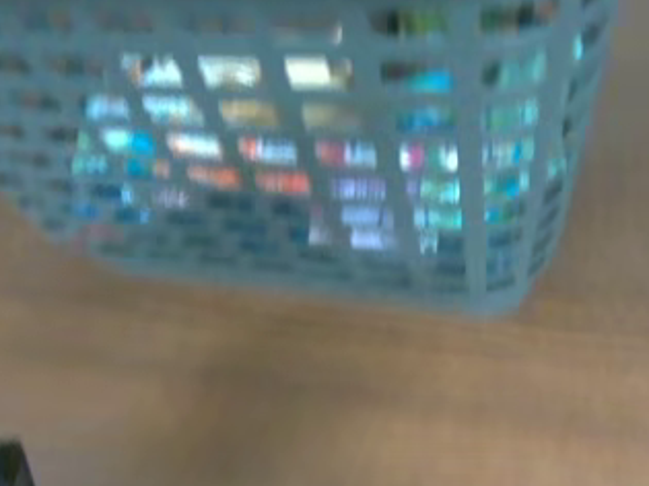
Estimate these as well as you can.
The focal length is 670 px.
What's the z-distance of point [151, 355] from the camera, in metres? About 0.449 metres from the camera.
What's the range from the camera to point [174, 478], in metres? It's 0.393 metres away.
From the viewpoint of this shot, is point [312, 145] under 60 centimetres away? yes
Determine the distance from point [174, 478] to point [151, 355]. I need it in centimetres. Just about 8.7 centimetres.
